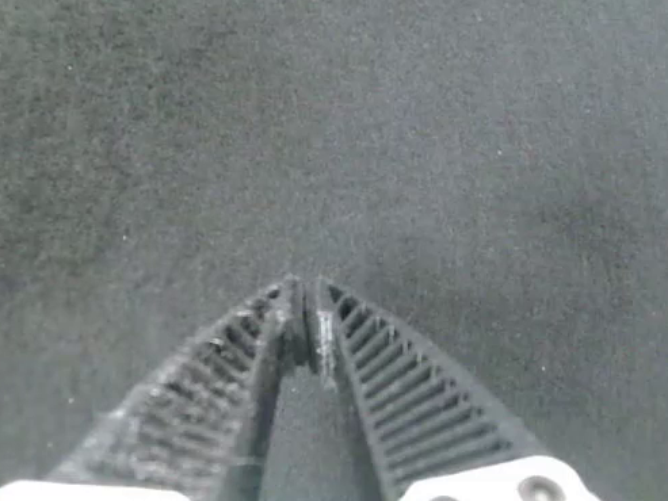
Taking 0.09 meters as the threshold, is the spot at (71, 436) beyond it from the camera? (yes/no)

Yes.

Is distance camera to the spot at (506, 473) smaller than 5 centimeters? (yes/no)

No.

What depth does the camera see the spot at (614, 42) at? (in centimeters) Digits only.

21.9

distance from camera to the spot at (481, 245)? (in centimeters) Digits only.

18.9

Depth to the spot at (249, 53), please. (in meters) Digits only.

0.194

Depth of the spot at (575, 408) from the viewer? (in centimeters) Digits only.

18.0

